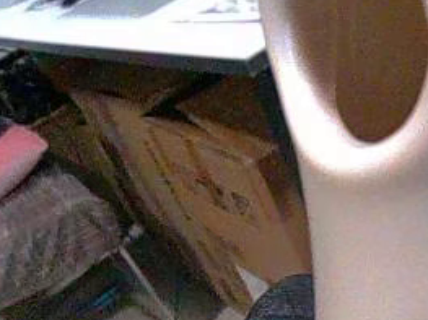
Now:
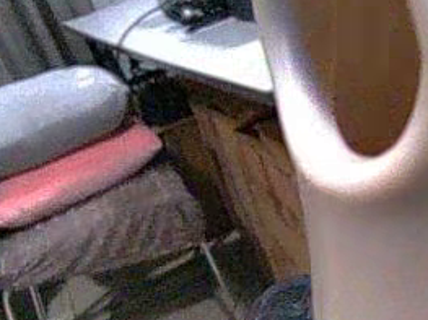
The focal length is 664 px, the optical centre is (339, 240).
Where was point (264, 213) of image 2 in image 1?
[192, 204]
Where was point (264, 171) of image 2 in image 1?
[193, 157]
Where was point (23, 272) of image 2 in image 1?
out of view
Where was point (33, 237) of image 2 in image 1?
out of view
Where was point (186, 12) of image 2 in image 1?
out of view
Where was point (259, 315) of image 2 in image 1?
on the gripper
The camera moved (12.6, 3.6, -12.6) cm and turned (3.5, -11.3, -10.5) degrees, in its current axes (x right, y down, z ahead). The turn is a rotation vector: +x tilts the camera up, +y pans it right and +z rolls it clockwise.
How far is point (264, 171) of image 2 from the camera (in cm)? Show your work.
In image 1: (193, 157)
Lens distortion: small
Corrected for the turn = (193, 157) rotated by (-3.5, 11.3, 10.5) degrees = (339, 186)
Disparity in x = 339 - 264 = 75 px
Pixels from centre = 339 - 339 = 0 px
Depth = (focal length * move right - pixels from centre * move ahead) / disparity = (664 * 12.6 - 0 * (-12.6)) / 75 = (8366.4 - 0) / 75 = 8366.4 / 75 = 111.6 cm
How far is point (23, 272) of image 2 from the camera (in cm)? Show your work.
In image 1: out of view, so can't triangulate
Depth by eye ~ 127.6 cm
